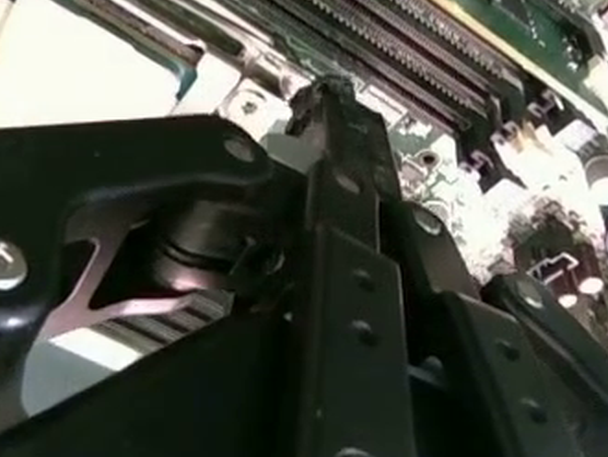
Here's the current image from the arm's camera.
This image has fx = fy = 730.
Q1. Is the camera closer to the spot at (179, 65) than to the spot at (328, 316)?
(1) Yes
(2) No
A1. 2

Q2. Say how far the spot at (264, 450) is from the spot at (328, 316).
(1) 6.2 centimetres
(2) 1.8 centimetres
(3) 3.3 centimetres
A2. 2

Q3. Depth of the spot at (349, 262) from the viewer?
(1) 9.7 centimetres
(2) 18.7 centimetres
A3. 1

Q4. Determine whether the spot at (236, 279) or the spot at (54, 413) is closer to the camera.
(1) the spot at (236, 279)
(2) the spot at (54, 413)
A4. 2

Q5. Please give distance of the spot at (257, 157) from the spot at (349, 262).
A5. 2.7 centimetres

